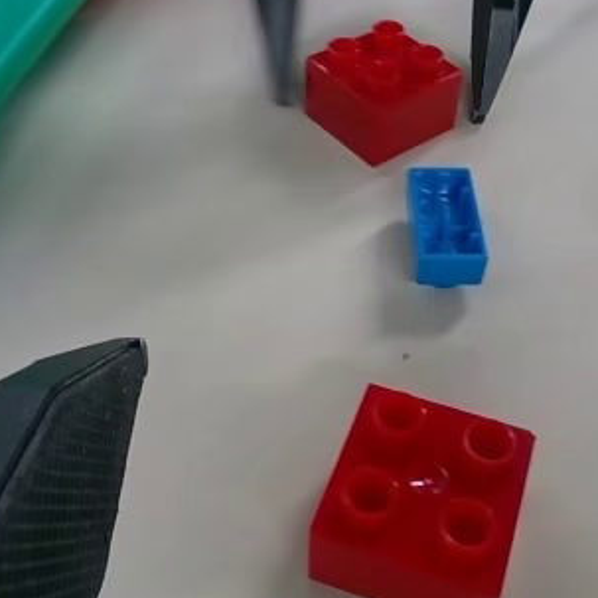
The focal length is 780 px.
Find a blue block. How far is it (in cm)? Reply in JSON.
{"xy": [448, 245], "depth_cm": 17.8}
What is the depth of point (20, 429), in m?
0.071
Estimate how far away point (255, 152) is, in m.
0.216
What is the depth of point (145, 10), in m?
0.260
